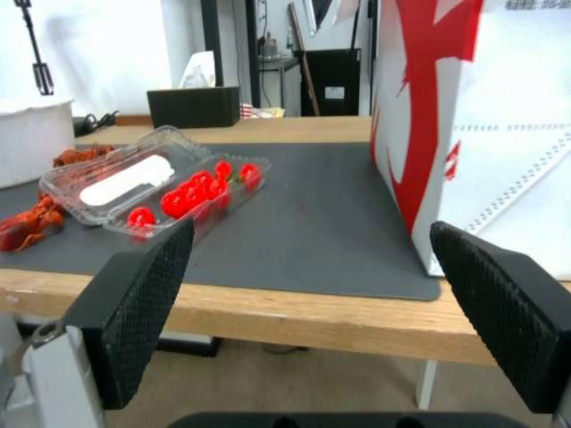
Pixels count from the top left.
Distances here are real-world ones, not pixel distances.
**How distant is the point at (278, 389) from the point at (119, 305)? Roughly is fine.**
approx. 113 centimeters

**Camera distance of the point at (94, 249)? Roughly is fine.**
approx. 32 centimeters

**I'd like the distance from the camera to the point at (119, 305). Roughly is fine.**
approx. 8 centimeters

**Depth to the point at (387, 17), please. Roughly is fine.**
approx. 32 centimeters

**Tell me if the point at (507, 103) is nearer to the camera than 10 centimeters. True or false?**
false

